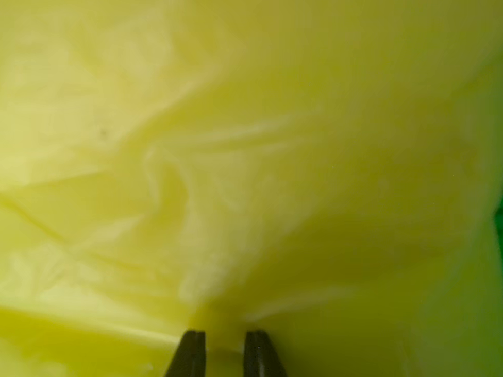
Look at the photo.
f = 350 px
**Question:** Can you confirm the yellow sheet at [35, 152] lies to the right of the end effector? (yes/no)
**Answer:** No.

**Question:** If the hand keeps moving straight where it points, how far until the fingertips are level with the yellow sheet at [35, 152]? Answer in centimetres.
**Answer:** Around 1.1 centimetres.

